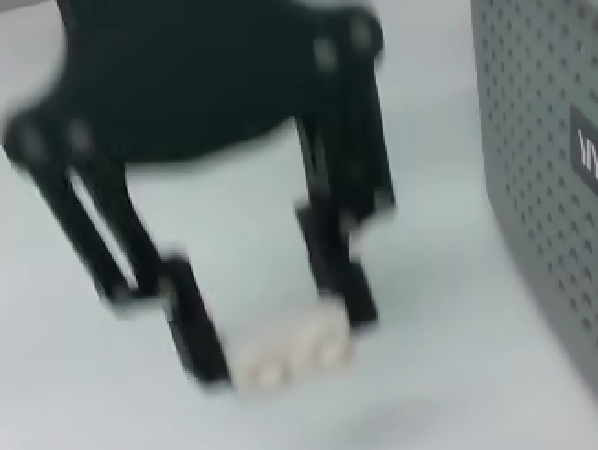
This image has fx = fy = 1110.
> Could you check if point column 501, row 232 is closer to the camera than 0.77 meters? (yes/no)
Yes
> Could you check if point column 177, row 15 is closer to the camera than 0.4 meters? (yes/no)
Yes
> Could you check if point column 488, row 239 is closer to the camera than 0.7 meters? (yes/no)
Yes
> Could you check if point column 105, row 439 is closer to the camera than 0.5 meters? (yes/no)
Yes
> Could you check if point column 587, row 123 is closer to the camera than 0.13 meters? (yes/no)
No
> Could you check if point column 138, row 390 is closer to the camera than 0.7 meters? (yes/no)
Yes
